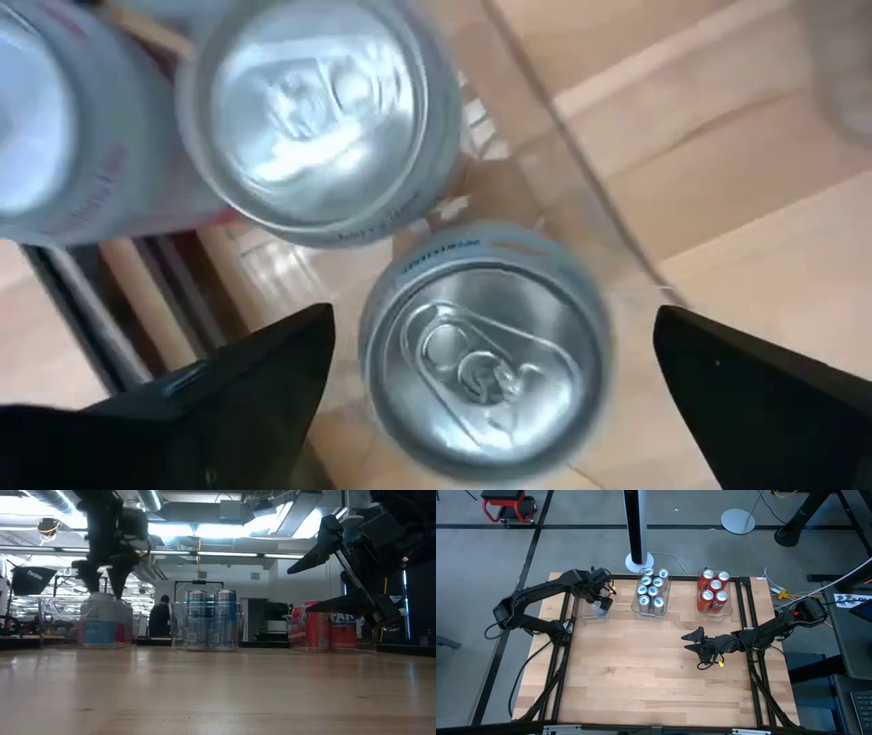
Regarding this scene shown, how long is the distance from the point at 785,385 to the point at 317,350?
0.280 ft

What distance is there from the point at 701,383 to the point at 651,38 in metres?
0.171

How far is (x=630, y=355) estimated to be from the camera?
0.221 meters

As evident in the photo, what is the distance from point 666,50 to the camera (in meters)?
0.198

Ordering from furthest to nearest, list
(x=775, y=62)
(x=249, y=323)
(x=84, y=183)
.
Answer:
(x=249, y=323) → (x=775, y=62) → (x=84, y=183)

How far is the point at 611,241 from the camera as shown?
214mm

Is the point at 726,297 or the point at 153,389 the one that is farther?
the point at 726,297

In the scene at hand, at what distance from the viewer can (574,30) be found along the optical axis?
200mm

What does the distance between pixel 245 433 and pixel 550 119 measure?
0.604ft

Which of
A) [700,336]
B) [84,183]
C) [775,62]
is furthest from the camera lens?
[775,62]

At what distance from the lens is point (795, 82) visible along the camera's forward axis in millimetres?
194

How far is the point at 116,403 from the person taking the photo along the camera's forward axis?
0.061 meters

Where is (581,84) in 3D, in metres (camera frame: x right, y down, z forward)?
(0.065, -0.077, 0.203)

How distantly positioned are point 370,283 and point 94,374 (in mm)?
159

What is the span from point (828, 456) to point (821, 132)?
0.648 feet

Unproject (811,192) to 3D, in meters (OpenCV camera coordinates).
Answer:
(0.171, -0.026, 0.201)

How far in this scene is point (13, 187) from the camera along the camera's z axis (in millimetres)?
115

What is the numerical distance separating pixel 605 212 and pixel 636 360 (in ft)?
0.253

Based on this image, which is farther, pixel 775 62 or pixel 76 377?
pixel 76 377

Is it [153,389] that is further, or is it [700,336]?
[700,336]

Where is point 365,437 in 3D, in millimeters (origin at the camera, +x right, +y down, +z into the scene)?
(-41, 104, 243)

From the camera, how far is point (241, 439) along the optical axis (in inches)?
2.74

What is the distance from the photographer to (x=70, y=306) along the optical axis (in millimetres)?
231
